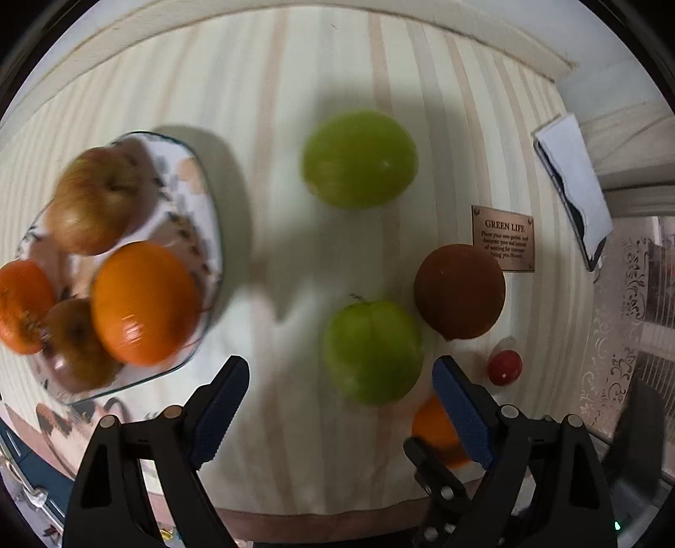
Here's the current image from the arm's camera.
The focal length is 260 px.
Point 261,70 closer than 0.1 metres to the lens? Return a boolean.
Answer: False
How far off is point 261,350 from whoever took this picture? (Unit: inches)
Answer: Around 6.1 inches
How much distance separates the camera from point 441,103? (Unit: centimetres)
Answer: Around 15.4 centimetres
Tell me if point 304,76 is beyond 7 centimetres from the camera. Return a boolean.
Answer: True
